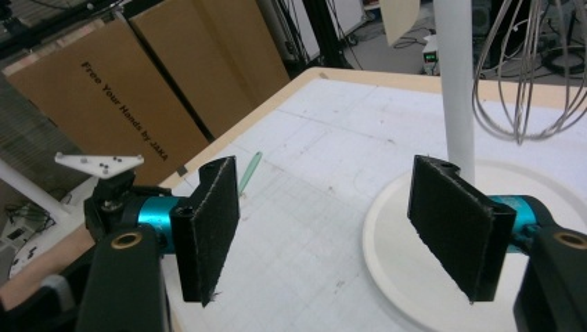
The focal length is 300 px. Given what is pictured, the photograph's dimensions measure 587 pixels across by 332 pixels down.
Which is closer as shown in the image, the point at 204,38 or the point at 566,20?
the point at 566,20

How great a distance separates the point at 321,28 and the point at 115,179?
1.309 m

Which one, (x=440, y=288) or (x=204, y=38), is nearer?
(x=440, y=288)

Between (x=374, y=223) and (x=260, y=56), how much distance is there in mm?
1990

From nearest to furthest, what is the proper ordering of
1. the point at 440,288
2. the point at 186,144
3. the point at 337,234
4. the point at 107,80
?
the point at 440,288, the point at 337,234, the point at 107,80, the point at 186,144

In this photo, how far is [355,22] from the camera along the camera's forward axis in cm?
246.4

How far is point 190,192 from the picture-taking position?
0.573 metres

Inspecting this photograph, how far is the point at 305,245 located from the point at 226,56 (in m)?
1.858

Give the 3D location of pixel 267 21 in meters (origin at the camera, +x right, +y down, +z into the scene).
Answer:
(-0.184, -1.021, 2.130)

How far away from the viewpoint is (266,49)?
2132 mm

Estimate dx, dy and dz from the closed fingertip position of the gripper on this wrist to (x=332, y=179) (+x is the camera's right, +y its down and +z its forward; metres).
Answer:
(0.049, 0.014, 0.330)

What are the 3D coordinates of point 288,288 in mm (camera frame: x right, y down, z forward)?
(-6, 140, 339)

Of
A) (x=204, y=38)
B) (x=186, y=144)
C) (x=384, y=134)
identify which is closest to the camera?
(x=384, y=134)

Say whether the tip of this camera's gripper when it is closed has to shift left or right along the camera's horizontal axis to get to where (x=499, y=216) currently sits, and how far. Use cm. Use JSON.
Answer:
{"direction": "right", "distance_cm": 3.6}

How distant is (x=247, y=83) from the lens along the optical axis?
6.975ft

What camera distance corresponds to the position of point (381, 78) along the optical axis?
63.2 centimetres

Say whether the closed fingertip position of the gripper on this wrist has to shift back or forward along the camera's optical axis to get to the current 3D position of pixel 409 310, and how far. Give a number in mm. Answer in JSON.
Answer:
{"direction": "forward", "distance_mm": 150}

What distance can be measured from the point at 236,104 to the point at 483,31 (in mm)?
1509

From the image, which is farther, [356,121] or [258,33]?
[258,33]

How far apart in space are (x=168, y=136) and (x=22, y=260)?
1149 mm

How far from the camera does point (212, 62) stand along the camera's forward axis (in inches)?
76.48

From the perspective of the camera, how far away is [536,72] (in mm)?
1358

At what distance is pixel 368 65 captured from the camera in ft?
6.890

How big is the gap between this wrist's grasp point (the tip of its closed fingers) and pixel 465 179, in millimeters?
188

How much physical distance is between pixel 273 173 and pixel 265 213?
87mm

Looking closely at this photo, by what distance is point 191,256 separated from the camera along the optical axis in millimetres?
69

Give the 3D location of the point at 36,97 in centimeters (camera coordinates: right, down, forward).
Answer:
(-131.6, -34.6, 152.8)
